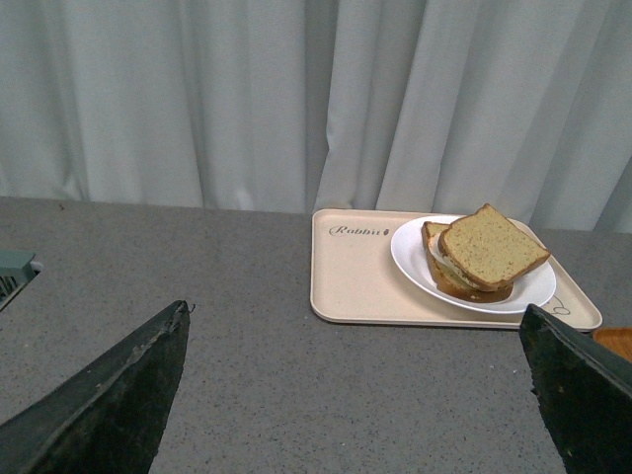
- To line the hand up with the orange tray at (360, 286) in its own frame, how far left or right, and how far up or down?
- Right by 5.4 centimeters; down by 25.2 centimeters
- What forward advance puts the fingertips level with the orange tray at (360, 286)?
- 35.9 centimeters
